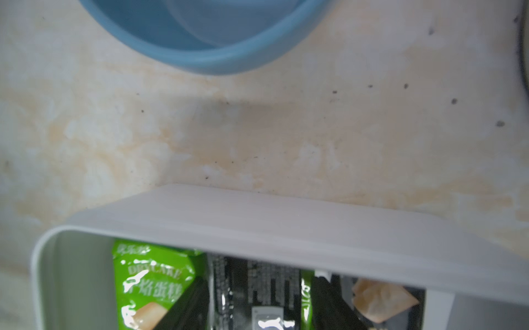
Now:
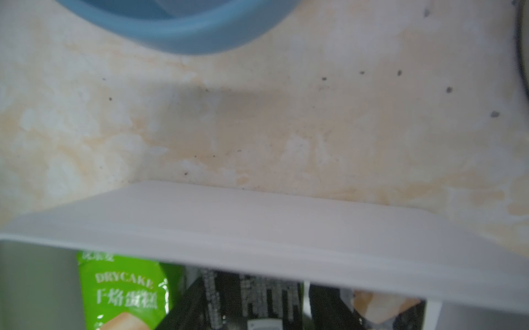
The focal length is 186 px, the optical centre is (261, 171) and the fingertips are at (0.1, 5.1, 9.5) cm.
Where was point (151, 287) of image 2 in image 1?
[178, 278]
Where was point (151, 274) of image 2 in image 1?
[179, 266]
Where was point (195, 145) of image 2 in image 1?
[215, 152]
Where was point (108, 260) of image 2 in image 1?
[140, 253]
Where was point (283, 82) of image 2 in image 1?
[297, 95]
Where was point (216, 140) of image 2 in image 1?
[235, 147]
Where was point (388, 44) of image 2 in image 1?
[395, 60]
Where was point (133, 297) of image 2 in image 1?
[161, 287]
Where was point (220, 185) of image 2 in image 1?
[238, 188]
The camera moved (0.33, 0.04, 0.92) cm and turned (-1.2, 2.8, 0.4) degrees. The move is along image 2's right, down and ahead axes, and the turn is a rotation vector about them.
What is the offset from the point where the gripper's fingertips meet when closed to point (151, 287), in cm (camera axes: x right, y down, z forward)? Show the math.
Same point in image 1: (178, 278)
Lens distortion: small
With the camera's turn undone = (178, 278) rotated by (1.2, -2.8, -0.4) degrees = (169, 276)
Disparity in x = 169 - 151 = 18 px
Pixels from centre = 169 - 261 = -92 px
Depth = (focal length * move right - pixels from centre * move ahead) / disparity = (186 * 0.33 - (-92) * 0.92) / 18 = (61.38 - (-84.64)) / 18 = 146.02 / 18 = 8.1 cm
Right of the camera: about -4.8 cm
Down from the camera: about 4.8 cm
Offset = (right, down, depth) - fingertips = (-4.8, 4.8, 8.1) - (0.1, 5.1, 9.5) = (-4.9, -0.3, -1.4) cm
If I closed now, would that point be between the fingertips? maybe
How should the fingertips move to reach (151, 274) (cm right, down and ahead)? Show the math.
Same point in image 1: (179, 266)
Lens distortion: small
With the camera's turn undone = (179, 266) rotated by (1.2, -2.8, -0.4) degrees = (170, 264)
Disparity in x = 170 - 151 = 19 px
Pixels from centre = 170 - 261 = -91 px
Depth = (focal length * move right - pixels from centre * move ahead) / disparity = (186 * 0.33 - (-91) * 0.92) / 19 = (61.38 - (-83.72)) / 19 = 145.1 / 19 = 7.6 cm
Right of the camera: about -4.5 cm
Down from the camera: about 3.9 cm
Offset = (right, down, depth) - fingertips = (-4.5, 3.9, 7.6) - (0.1, 5.1, 9.5) = (-4.6, -1.2, -1.9) cm
If I closed now, would that point be between the fingertips? no
